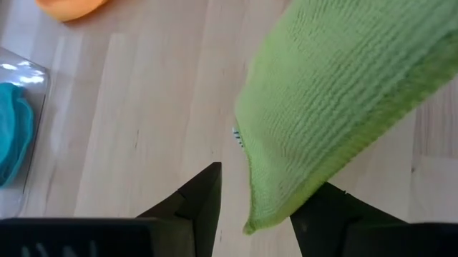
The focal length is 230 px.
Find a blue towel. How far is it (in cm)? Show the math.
Pixel: (16, 113)
Edge pixels: (16, 86), (16, 174)
Apparent size = 174 - 86 = 88 px
Real size ~ 12.8 cm
Depth = focal length * real size / apparent size = 230 * 12.8 / 88 = 33.5 cm
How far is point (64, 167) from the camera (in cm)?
31.5
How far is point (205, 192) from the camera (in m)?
0.071
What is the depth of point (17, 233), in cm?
3.6
